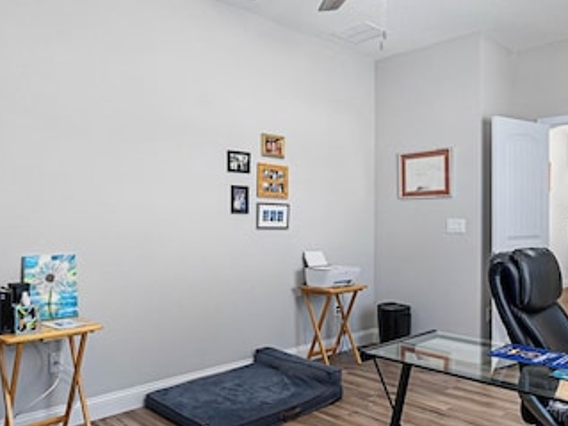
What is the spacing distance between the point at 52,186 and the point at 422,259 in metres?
3.17

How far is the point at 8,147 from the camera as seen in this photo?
282 cm

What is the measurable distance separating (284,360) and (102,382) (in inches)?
50.3

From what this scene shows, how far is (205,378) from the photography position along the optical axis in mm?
3551

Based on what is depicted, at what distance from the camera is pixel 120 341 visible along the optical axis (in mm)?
3207

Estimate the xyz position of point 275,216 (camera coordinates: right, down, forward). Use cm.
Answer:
(-6, 4, 414)

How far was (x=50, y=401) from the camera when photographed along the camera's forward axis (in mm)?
2934

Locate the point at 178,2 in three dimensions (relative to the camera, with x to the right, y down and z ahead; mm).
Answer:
(-719, -1447, 3589)

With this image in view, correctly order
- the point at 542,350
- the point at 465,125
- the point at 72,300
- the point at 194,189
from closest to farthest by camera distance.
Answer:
1. the point at 542,350
2. the point at 72,300
3. the point at 194,189
4. the point at 465,125

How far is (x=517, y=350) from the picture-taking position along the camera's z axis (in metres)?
1.84

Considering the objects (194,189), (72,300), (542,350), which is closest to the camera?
(542,350)

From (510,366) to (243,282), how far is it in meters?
2.50

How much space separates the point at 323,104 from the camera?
15.0 feet

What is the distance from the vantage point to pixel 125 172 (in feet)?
10.8

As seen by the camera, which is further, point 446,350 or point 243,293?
point 243,293

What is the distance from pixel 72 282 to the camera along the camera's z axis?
2.99 m

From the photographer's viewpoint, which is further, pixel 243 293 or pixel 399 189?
pixel 399 189

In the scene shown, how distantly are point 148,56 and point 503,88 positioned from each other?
10.3ft

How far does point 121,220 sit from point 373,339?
110 inches

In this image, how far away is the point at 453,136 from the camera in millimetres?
4461

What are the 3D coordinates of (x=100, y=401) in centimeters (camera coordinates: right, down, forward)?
(-112, 117, 308)

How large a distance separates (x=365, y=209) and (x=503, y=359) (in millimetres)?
3239

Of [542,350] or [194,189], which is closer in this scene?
[542,350]
